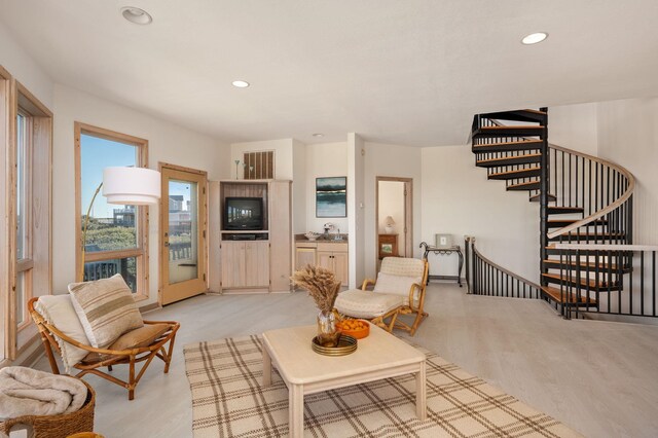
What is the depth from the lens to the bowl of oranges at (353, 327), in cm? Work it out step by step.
Edge pixels: (336, 323), (369, 331)
Real span across the view ≈ 24.9 cm
Apparent span = √((369 - 336)² + (331 - 323)²) = 34 px
Focal length ≈ 350 px
Distance from the camera = focal length · real span / apparent span = 350 · 24.9 / 34 = 256.3 cm
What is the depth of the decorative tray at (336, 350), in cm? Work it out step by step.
Edge pixels: (311, 347), (357, 343)
Real span across the view ≈ 29.6 cm
Apparent span = √((357 - 311)² + (347 - 343)²) = 46 px
Distance from the camera = focal length · real span / apparent span = 350 · 29.6 / 46 = 225.2 cm
